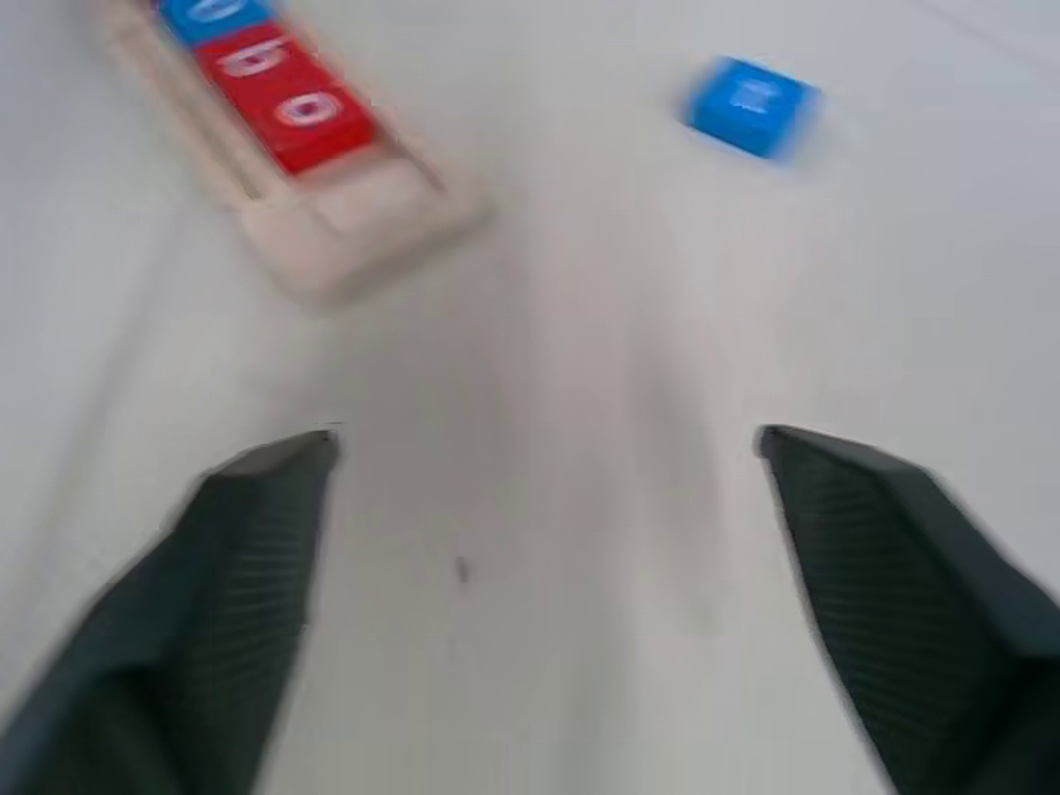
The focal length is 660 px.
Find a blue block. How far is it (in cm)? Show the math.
Position in the image: (749, 106)
Edges: (703, 86), (795, 126)
Size in the image = √((795 − 703)² + (126 − 86)²) = 100 px
Actual size ≈ 3.3 cm
Depth = focal length × actual size ÷ size in the image = 660 × 3.3 ÷ 100 = 21.8 cm
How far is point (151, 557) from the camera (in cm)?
6.5
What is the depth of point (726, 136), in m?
0.21
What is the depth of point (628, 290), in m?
0.18
